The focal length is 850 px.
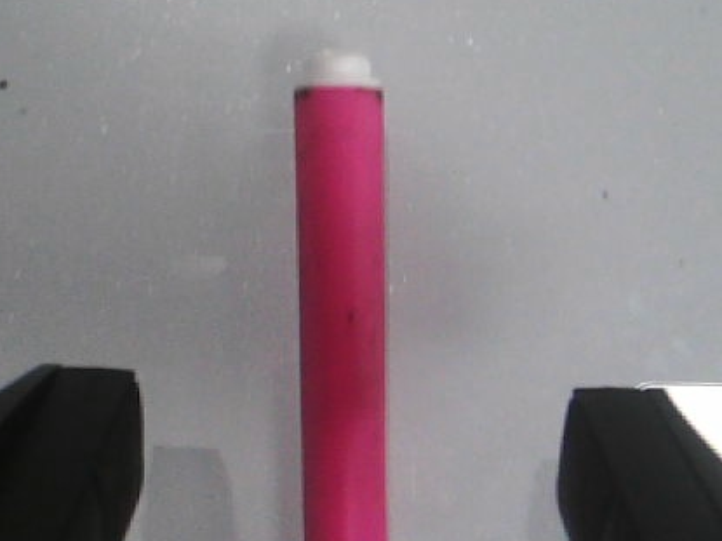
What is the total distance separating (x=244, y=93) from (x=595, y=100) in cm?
6.5

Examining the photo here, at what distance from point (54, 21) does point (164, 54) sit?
2.1 cm

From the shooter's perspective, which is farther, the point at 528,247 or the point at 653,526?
the point at 528,247

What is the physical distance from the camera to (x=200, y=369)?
164 mm

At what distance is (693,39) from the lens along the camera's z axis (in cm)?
15.7

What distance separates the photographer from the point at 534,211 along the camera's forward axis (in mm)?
160

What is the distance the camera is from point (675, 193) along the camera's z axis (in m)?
0.160

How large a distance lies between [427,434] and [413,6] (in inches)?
3.18

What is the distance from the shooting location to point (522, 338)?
0.534ft

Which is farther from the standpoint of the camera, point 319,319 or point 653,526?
point 319,319

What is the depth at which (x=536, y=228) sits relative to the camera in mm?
160

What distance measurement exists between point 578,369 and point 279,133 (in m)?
0.072

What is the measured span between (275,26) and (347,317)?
2.19 inches

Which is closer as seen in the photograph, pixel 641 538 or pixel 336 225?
pixel 641 538

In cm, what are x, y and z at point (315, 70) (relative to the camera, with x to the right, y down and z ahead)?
(-0.8, -3.7, 15.5)

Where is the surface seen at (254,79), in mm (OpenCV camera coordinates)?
(-20, -36, 158)

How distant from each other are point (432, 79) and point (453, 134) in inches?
0.43

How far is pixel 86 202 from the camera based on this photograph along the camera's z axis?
160mm

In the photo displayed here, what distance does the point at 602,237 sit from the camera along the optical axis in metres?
0.160

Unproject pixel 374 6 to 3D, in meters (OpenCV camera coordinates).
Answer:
(0.003, -0.049, 0.156)

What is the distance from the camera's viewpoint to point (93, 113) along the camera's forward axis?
6.25 inches
